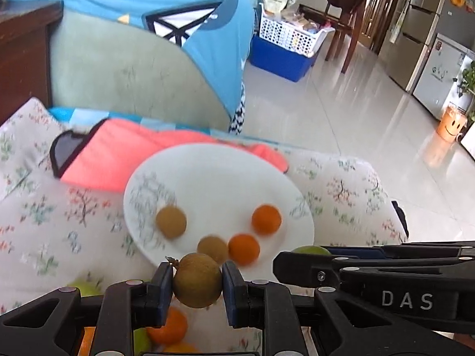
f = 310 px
**Would you say the brown fruit at pixel (171,220) is wider than 6 centimetres?**
no

**I'd like the distance from the camera to the white plate. [centimeters] Digits only.**
35.8

**How far away does the brown fruit at pixel (171,220) sit from the point where this was shot (centimeters)? Digits only.**
28.1

